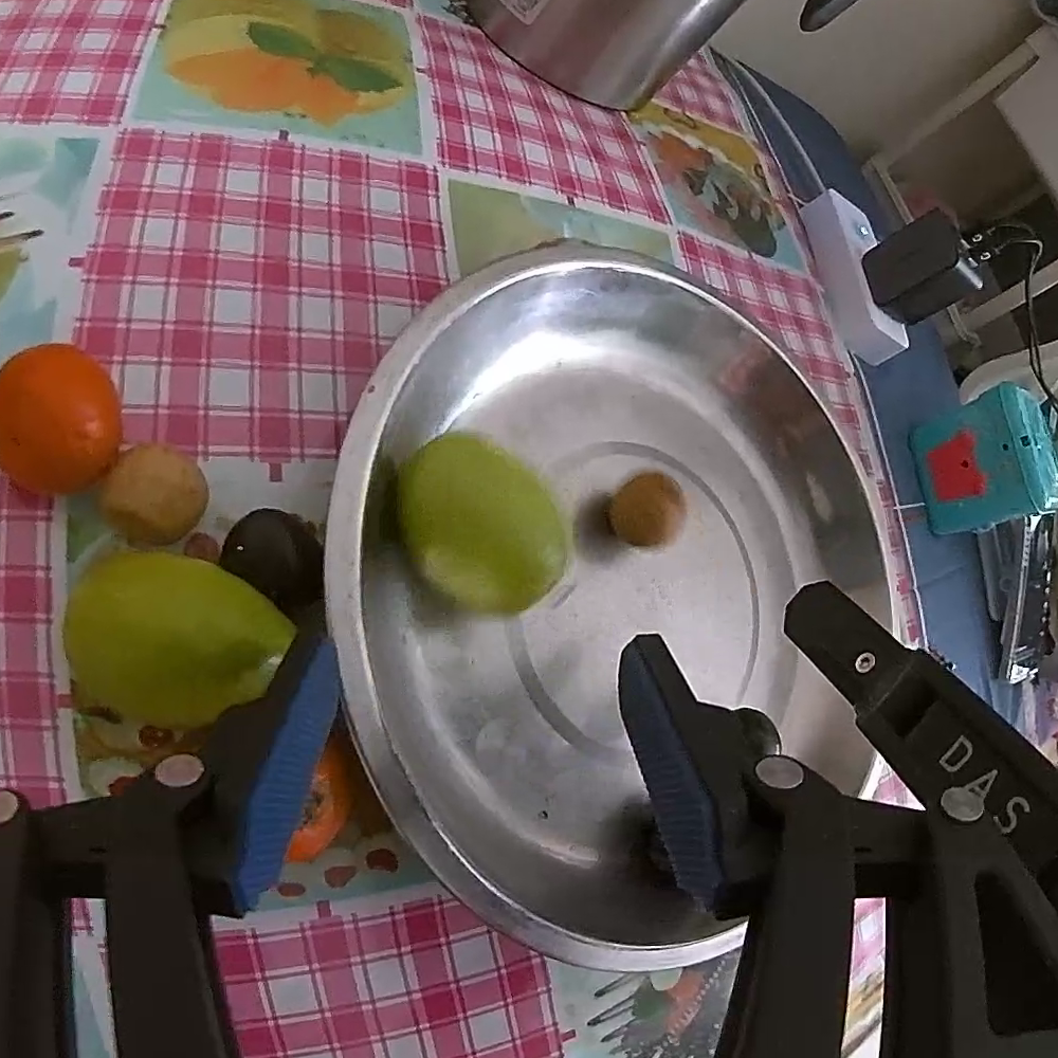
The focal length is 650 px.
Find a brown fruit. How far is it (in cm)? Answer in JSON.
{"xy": [645, 515], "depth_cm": 20.2}
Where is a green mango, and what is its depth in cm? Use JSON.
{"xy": [169, 639], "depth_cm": 11.6}
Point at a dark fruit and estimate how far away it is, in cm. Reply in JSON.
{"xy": [269, 549], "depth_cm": 14.4}
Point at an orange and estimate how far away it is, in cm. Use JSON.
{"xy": [51, 411], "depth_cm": 12.0}
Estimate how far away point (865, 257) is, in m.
0.324
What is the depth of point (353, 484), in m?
0.144
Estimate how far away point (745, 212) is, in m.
0.326
